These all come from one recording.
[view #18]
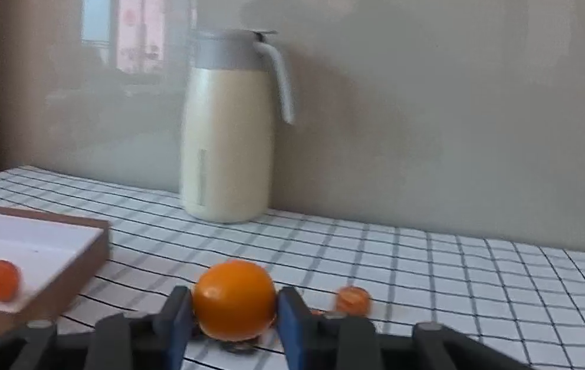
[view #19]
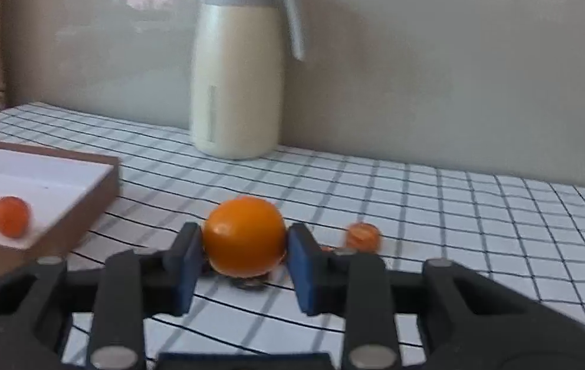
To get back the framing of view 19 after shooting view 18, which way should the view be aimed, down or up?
down
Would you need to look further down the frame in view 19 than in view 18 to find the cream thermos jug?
no
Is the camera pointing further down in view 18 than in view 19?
no
